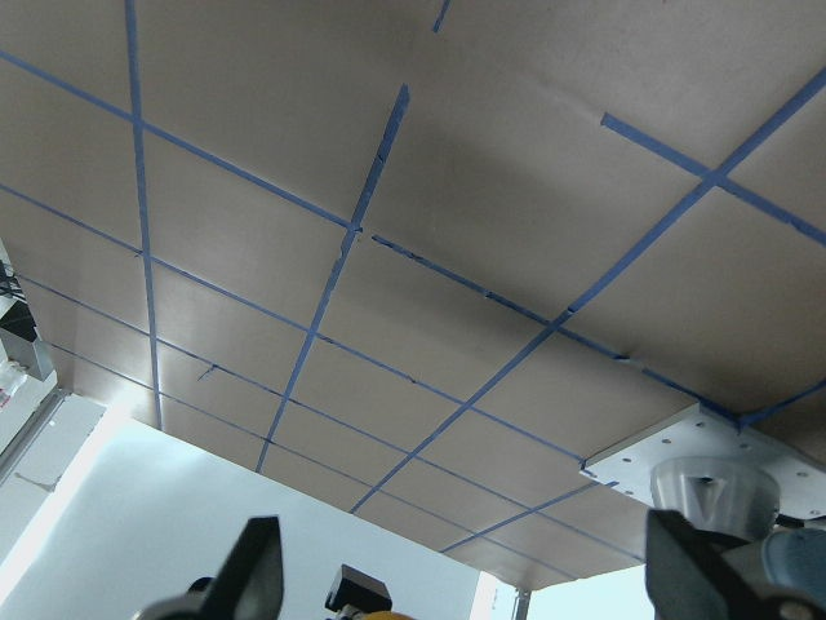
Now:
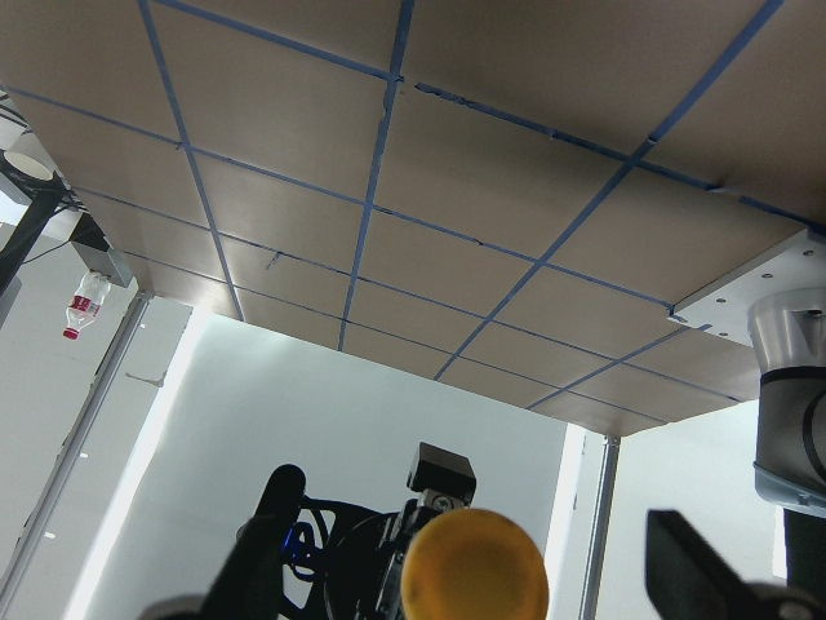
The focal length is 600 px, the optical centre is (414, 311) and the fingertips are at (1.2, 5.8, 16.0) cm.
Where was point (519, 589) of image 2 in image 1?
out of view
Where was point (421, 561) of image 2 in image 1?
out of view
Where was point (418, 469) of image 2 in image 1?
[340, 587]
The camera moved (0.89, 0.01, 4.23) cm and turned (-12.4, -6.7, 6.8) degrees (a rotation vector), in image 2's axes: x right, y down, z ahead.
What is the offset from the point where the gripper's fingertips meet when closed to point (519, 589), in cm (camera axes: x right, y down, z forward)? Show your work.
Same point in image 1: out of view, so can't triangulate
Depth ≈ 15.1 cm
Right of the camera = (x − centre x) × depth / focal length = (519 − 414) × 15.1 / 600 = 2.6 cm
Down from the camera = (y − centre y) × depth / focal length = (589 − 311) × 15.1 / 600 = 7.0 cm
Offset = (right, down, depth) − fingertips = (2.6, 7.0, 15.1) − (1.2, 5.8, 16.0) = (1.4, 1.2, -0.9) cm
If I closed now, would that point be between the fingertips? maybe
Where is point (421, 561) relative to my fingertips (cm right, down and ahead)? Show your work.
Same point in image 1: out of view, so can't triangulate
Depth ≈ 15.2 cm
Right of the camera = (x − centre x) × depth / focal length = (421 − 414) × 15.2 / 600 = 0.2 cm
Down from the camera = (y − centre y) × depth / focal length = (561 − 311) × 15.2 / 600 = 6.3 cm
Offset = (right, down, depth) − fingertips = (0.2, 6.3, 15.2) − (1.2, 5.8, 16.0) = (-1.0, 0.5, -0.8) cm
If I closed now, would that point be between the fingertips? yes
